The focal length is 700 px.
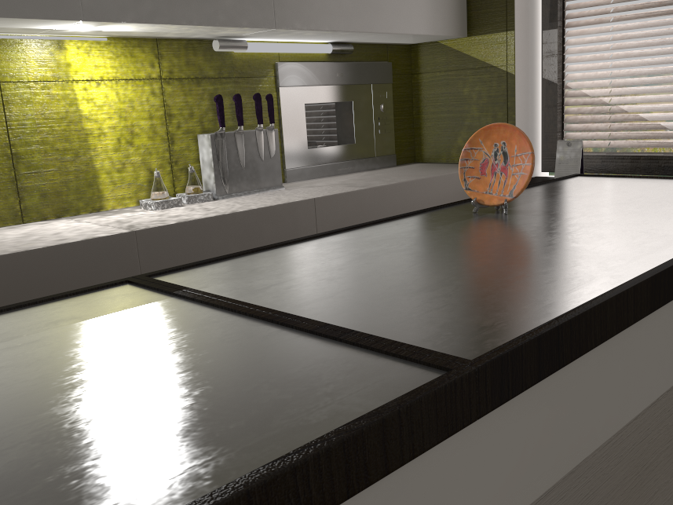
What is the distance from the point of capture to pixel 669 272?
960 millimetres

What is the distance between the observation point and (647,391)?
96cm

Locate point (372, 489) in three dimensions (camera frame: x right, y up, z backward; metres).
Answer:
(0.03, -0.19, -0.57)

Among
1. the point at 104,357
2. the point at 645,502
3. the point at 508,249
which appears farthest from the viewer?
the point at 645,502

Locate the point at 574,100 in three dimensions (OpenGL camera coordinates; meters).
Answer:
(1.01, 0.64, -2.93)

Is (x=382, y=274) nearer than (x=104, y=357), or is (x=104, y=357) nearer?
(x=104, y=357)

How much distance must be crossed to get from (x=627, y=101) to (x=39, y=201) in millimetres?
2193

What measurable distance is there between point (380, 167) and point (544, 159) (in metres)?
0.73

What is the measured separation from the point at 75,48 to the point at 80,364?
1706mm

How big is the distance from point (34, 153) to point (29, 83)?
204 millimetres

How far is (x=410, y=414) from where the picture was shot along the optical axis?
58 centimetres

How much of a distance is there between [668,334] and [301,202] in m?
1.43

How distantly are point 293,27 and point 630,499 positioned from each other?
1.73 metres

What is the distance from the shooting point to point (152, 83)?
237 centimetres

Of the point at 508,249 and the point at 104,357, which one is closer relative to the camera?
the point at 104,357

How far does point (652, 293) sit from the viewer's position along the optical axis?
925 millimetres

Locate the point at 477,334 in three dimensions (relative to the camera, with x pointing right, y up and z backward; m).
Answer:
(0.15, -0.09, -0.75)

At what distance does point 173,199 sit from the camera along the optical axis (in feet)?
7.48

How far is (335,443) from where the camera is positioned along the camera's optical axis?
0.52 m

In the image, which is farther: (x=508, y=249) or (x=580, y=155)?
(x=580, y=155)

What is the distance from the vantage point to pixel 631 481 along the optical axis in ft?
4.92

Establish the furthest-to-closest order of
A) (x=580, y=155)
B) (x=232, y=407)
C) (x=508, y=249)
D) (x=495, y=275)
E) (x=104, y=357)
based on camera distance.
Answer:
(x=580, y=155) → (x=508, y=249) → (x=495, y=275) → (x=104, y=357) → (x=232, y=407)

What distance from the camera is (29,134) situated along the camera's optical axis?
212 cm
